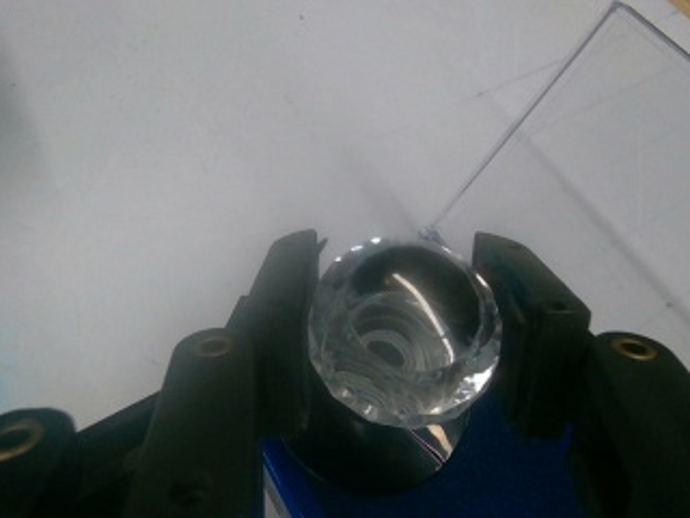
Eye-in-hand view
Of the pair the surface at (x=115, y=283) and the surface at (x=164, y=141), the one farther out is the surface at (x=164, y=141).
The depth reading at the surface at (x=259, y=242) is 6.8 inches.
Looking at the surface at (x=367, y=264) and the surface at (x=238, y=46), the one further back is the surface at (x=238, y=46).
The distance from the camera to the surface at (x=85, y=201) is 6.9 inches.
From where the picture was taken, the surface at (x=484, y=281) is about 3.5 inches away.
